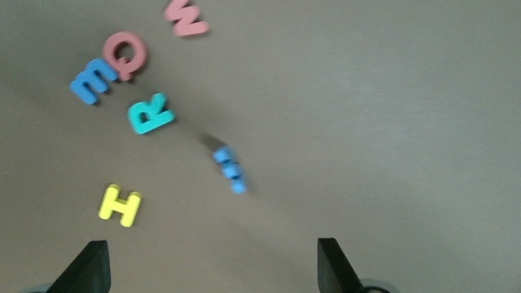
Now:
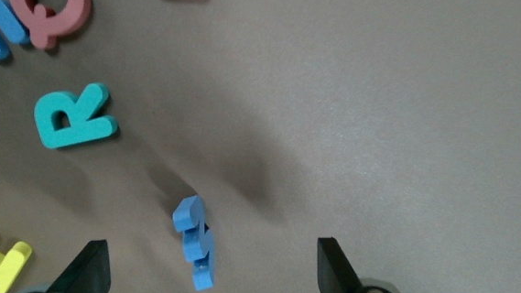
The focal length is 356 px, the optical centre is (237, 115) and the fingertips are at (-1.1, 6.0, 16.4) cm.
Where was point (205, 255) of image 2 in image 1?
[238, 175]
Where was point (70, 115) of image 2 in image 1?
[148, 113]
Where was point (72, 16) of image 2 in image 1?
[139, 59]
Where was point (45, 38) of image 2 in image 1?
[127, 75]
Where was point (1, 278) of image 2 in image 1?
[128, 212]
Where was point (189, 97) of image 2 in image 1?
[209, 90]
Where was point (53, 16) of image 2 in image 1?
[129, 62]
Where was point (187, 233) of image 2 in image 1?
[224, 163]
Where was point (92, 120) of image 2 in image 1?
[161, 113]
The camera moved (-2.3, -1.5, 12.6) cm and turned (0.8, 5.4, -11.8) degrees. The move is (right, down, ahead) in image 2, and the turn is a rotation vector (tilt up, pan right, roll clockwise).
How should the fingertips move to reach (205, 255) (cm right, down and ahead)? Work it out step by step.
Same point in image 1: (238, 175)
Lens distortion: small
With the camera's turn undone = (238, 175) rotated by (-0.8, -5.4, 11.8) degrees = (192, 176)
Parallax in y = 176 - 255 = -79 px
Pixels from centre = 176 - 115 = 61 px
Depth = (focal length * move down - pixels from centre * move ahead) / parallax = (356 * (-1.5) - 61 * 12.6) / (-79) = (-534 - 768.6) / (-79) = -1302.6 / (-79) = 16.5 cm
Right of the camera = (x - centre x) * depth / focal length = (205 - 237) * 16.5 / 356 = -1.5 cm
Down from the camera = (y - centre y) * depth / focal length = (255 - 115) * 16.5 / 356 = 6.5 cm
From the fingertips = (right, down, depth) - fingertips = (-1.5, 6.5, 16.5) - (-1.1, 6.0, 16.4) = (-0.4, 0.5, 0.1) cm
Would closing now pinch that exact spot? yes
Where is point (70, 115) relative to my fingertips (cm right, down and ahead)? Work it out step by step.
Same point in image 1: (148, 113)
Lens distortion: small
With the camera's turn undone = (148, 113) rotated by (-0.8, -5.4, 11.8) degrees = (114, 96)
Parallax in x = 114 - 70 = 44 px
Pixels from centre = 114 - 237 = -123 px
Depth = (focal length * move right - pixels from centre * move ahead) / parallax = (356 * (-2.3) - (-123) * 12.6) / 44 = (-818.8 - (-1549.8)) / 44 = 731 / 44 = 16.6 cm
Right of the camera = (x - centre x) * depth / focal length = (70 - 237) * 16.6 / 356 = -7.8 cm
Down from the camera = (y - centre y) * depth / focal length = (115 - 115) * 16.6 / 356 = 0.0 cm
From the fingertips = (right, down, depth) - fingertips = (-7.8, 0.0, 16.6) - (-1.1, 6.0, 16.4) = (-6.7, -6.0, 0.2) cm
Would closing now pinch that exact spot? no
